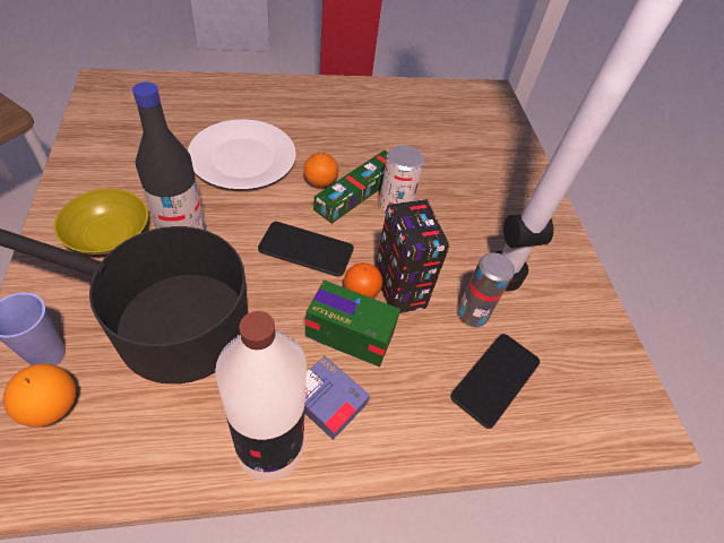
Prompt: From the camera, how far is the phone @ (x=494, y=380)?
Response: 77.3 cm

Prompt: I'd like to know the distance between the phone @ (x=494, y=380) and the plate @ (x=241, y=154).
Response: 64.7 cm

Prompt: From the camera, how far is the plate @ (x=241, y=154)?
Response: 102.7 cm

Prompt: Is point (x=497, y=341) more distant from the camera than 200 cm?
Response: no

Prompt: How far back from the lens is the can @ (x=485, y=289)?
Response: 75.4 cm

